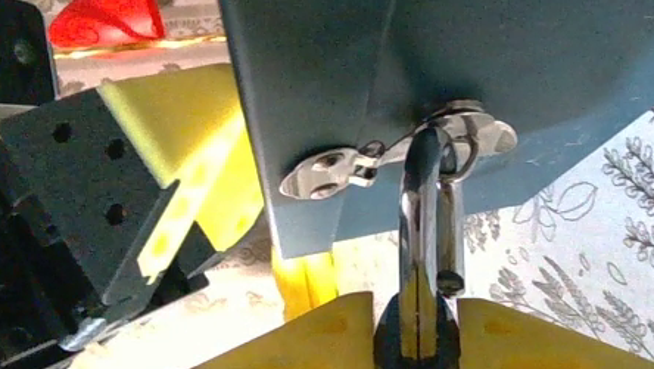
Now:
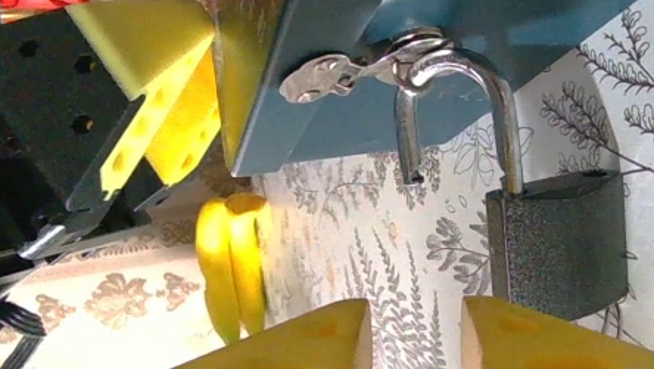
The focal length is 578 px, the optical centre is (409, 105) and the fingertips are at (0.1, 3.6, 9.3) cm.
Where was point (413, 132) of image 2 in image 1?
[454, 216]
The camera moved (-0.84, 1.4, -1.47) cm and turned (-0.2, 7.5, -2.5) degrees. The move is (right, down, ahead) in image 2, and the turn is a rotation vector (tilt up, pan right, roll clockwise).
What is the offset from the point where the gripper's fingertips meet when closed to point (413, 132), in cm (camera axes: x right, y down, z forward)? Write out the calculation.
In image 1: (454, 216)
Lens distortion: small
Corrected for the turn = (454, 216) rotated by (0.2, -7.5, 2.5) degrees = (373, 214)
Disparity in y = 214 - 132 = 82 px
Pixels from centre = 214 - 105 = 109 px
Depth = (focal length * move down - pixels from centre * move ahead) / disparity = (578 * 1.4 - 109 * (-1.47)) / 82 = (809.2 - (-160.23)) / 82 = 969.43 / 82 = 11.8 cm
Right of the camera = (x - centre x) * depth / focal length = (413 - 409) * 11.8 / 578 = 0.1 cm
Down from the camera = (y - centre y) * depth / focal length = (132 - 105) * 11.8 / 578 = 0.6 cm
From the fingertips = (right, down, depth) - fingertips = (0.1, 0.6, 11.8) - (0.1, 3.6, 9.3) = (0.0, -3.0, 2.5) cm
Between the fingers? no
